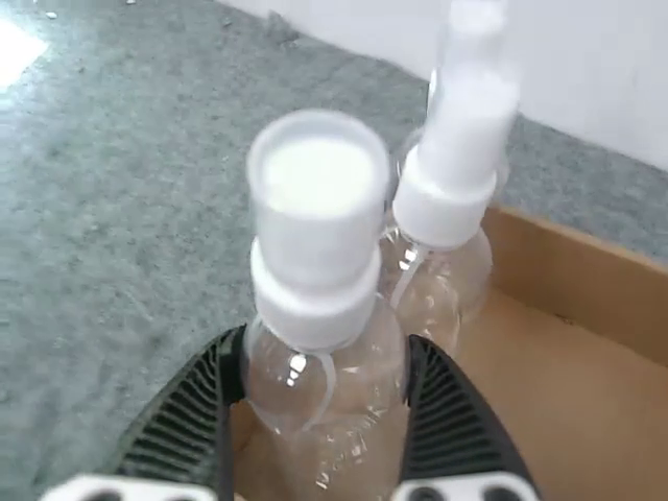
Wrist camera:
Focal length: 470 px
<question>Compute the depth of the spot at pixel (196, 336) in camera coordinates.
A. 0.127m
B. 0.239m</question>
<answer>B.</answer>
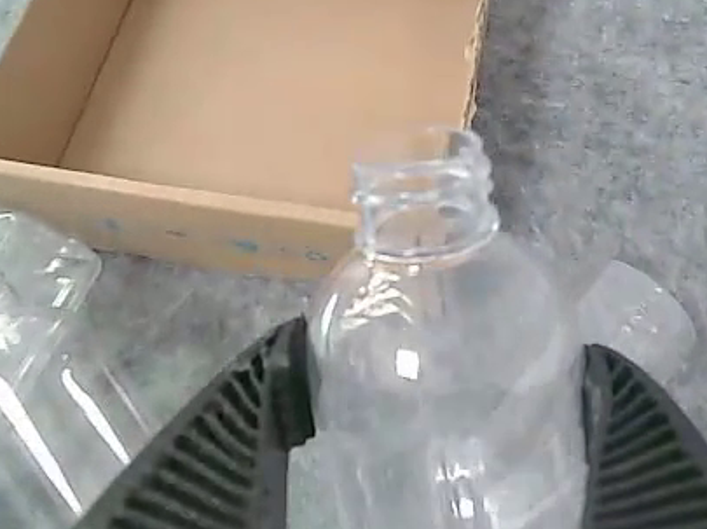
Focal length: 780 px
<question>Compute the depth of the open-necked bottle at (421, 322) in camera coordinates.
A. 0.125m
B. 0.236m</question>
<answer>A.</answer>
